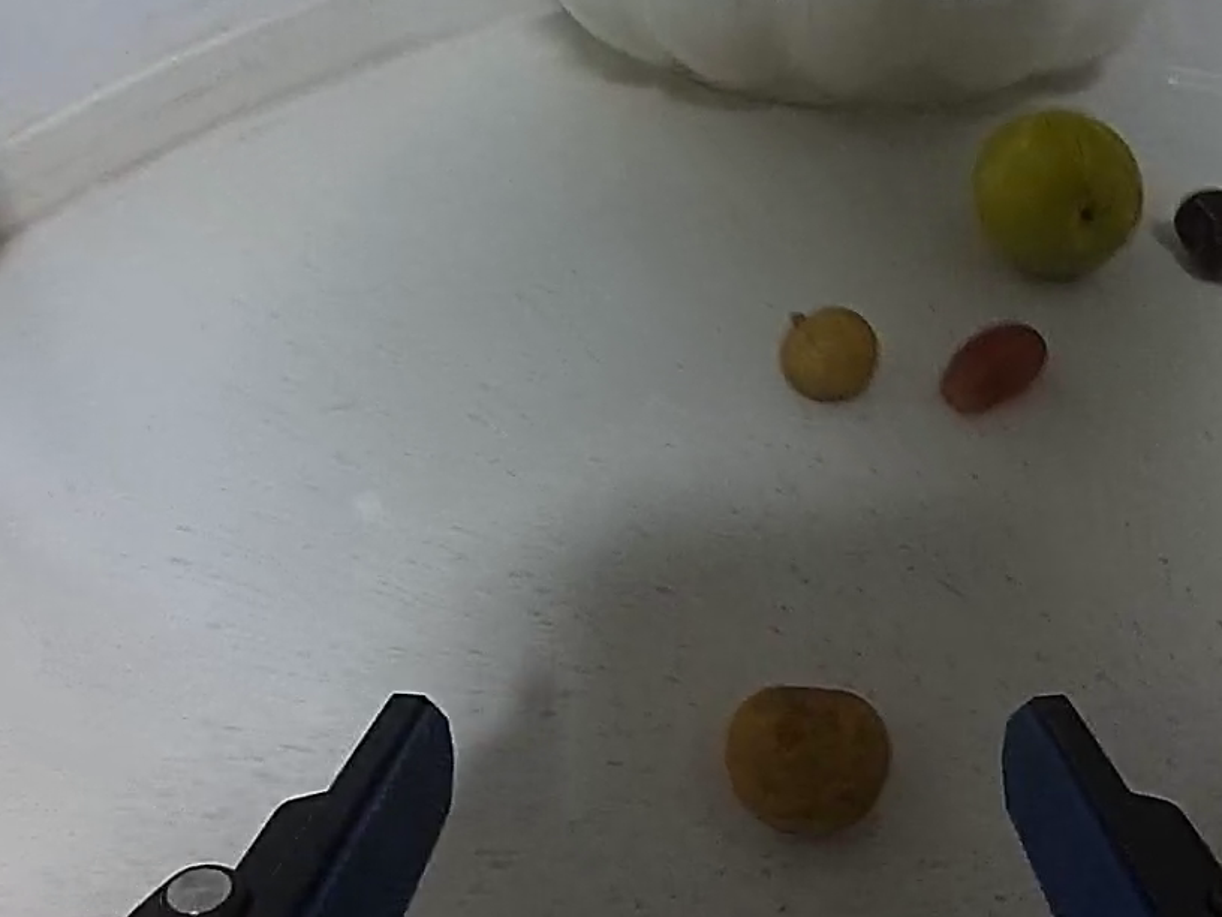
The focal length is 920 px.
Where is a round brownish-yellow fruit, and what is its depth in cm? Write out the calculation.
Location: (807, 749)
Opposite edges: (725, 760), (890, 760)
Size in the image = 890 - 725 = 165 px
Actual size ≈ 2.7 cm
Depth = focal length * actual size / size in the image = 920 * 2.7 / 165 = 15.1 cm
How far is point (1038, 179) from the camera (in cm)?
22.5
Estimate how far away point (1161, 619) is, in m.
0.173
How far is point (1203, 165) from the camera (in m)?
0.298
